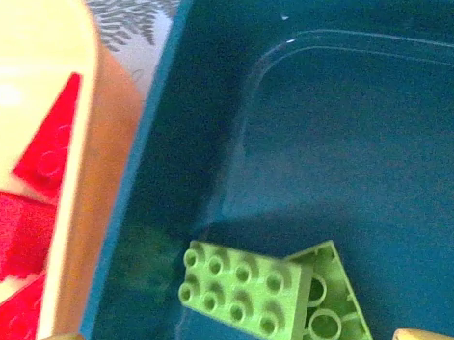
If the green brick at pixel x=256, y=294 stays put, which way does the dark teal tub at pixel x=358, y=112 go to reach it, right or left?
left
In this photo, which way must the dark teal tub at pixel x=358, y=112 travel vertically to reach the green brick at pixel x=256, y=294: up or down?
down
Robot gripper fingers open to 5.5 cm: is the green brick at pixel x=256, y=294 narrow enough to fit between them?
Yes.
